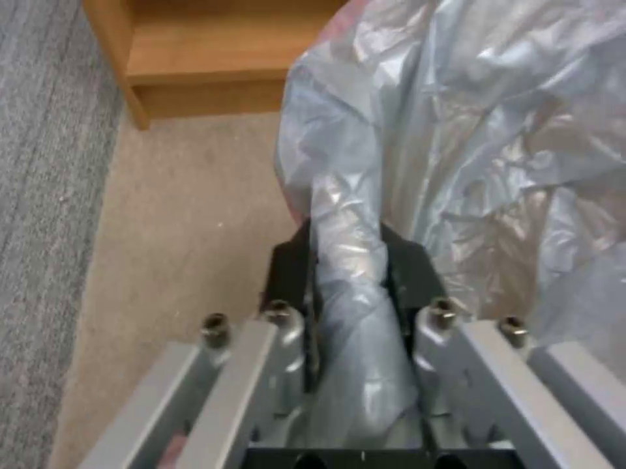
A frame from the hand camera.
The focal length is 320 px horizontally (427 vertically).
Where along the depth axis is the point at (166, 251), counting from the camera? 37.3 cm
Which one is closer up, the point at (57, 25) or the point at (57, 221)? the point at (57, 221)
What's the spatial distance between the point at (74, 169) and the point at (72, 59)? 17.2 cm
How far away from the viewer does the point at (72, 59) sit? 49.1 cm
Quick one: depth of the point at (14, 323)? 33.7 cm
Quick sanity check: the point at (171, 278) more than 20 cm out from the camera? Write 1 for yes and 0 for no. 1
